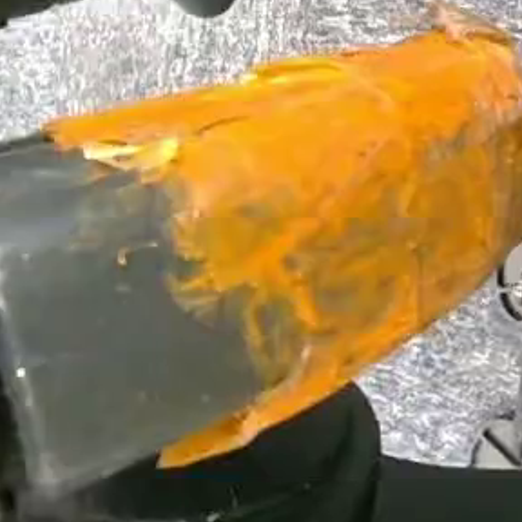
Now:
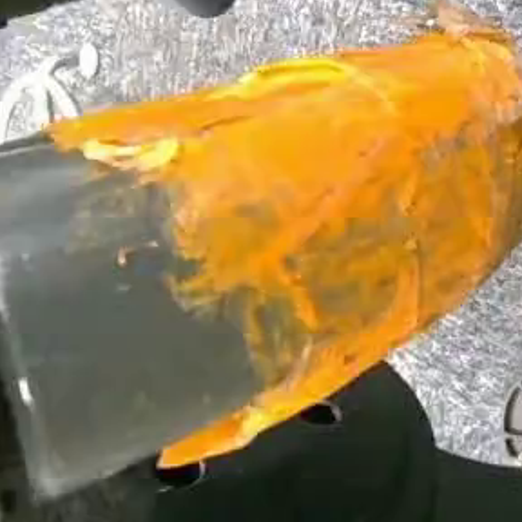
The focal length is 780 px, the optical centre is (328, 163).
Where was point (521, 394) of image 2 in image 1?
[482, 445]
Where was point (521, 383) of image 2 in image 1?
[481, 434]
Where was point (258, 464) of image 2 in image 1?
hidden
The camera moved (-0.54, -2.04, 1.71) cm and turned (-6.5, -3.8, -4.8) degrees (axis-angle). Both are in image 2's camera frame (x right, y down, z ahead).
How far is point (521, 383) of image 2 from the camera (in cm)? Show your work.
Same point in image 1: (481, 434)
Lens distortion: small
Corrected for the turn = (481, 434) rotated by (6.5, 3.8, 4.8) degrees = (510, 355)
Disparity in y = 355 - 383 = -28 px
Pixels from centre = 355 - 163 = 192 px
Depth = (focal length * move down - pixels from centre * move ahead) / disparity = (780 * (-2.04) - 192 * 1.71) / (-28) = (-1591.2 - 328.32) / (-28) = -1919.52 / (-28) = 68.6 cm
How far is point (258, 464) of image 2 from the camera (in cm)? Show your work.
Same point in image 1: hidden, so can't triangulate
Depth by eye: about 13.8 cm
